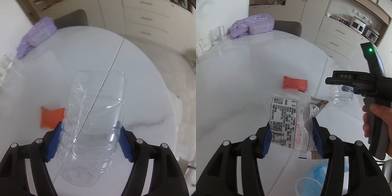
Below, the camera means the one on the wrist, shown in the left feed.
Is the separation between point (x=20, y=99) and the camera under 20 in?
yes
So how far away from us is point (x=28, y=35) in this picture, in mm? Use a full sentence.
The camera is separated from point (x=28, y=35) by 378 mm.
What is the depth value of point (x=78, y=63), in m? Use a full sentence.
Along the camera's viewing axis, point (x=78, y=63) is 0.258 m out.
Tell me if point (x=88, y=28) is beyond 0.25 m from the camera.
yes
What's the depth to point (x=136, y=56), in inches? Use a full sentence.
Point (x=136, y=56) is at a depth of 9.2 in.
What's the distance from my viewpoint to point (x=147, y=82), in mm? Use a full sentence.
The z-distance from the camera to point (x=147, y=82) is 194 mm.
